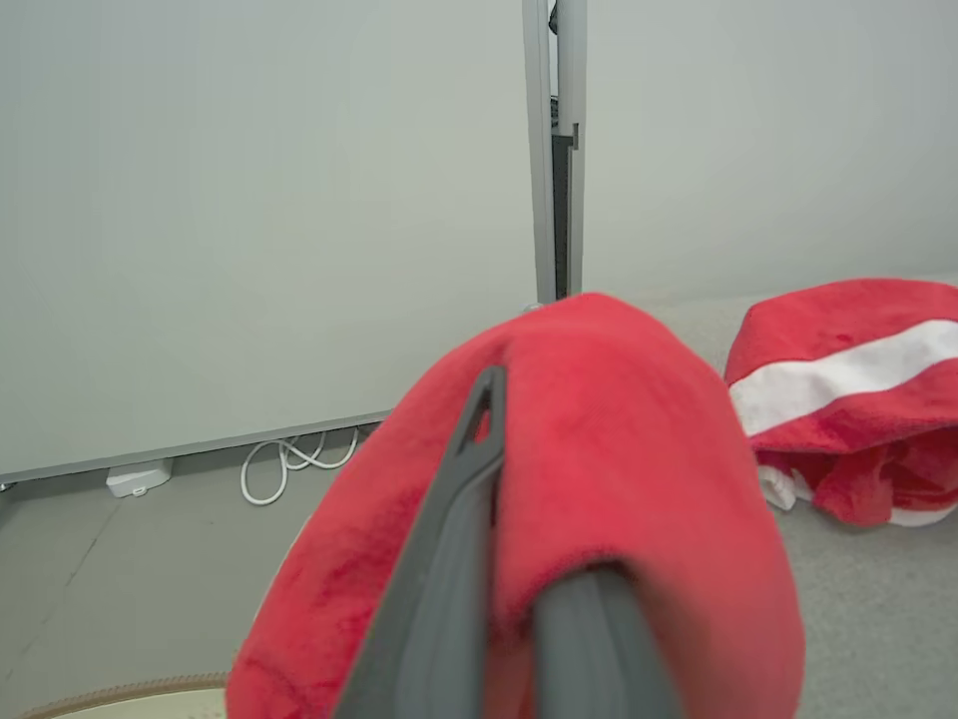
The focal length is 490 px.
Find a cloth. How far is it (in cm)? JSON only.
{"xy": [893, 382], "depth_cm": 22.6}
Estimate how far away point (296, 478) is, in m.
0.81
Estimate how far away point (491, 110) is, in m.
0.61
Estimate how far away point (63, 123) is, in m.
0.53
